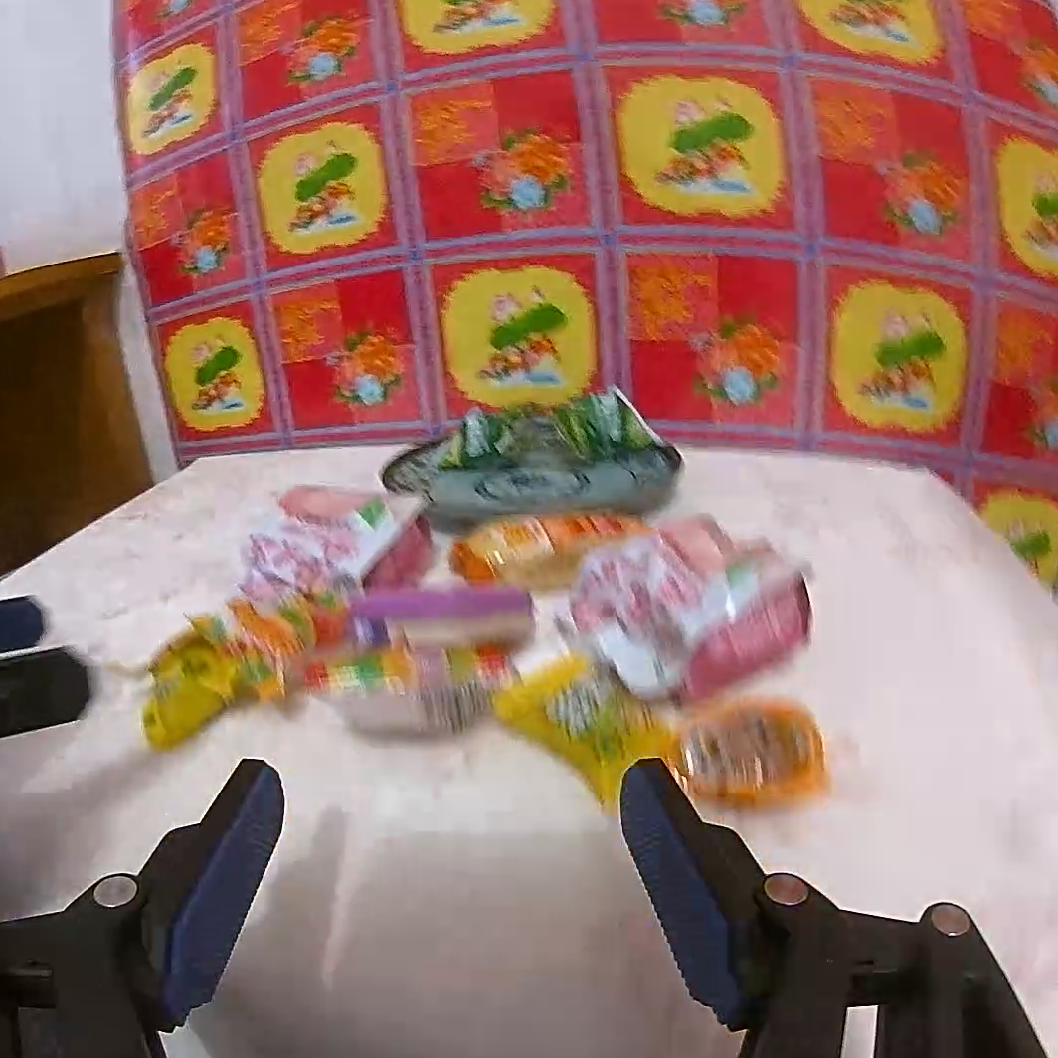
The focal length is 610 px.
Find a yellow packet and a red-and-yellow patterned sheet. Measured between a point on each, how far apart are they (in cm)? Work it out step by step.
Yellow packet: pixel (566, 705), depth ~ 16.1 cm
Red-and-yellow patterned sheet: pixel (788, 194), depth ~ 30.0 cm
Gap across the image ~ 36.6 cm
Depth gap = 30.0 - 16.1 = 13.9 cm
Total distance = sqrt(gap across the image**2 + depth gap**2) = sqrt(36.6**2 + 13.9**2) = 39.2 cm
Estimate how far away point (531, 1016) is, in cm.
10.3
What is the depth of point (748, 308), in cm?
35.6
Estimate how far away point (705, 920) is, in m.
0.073
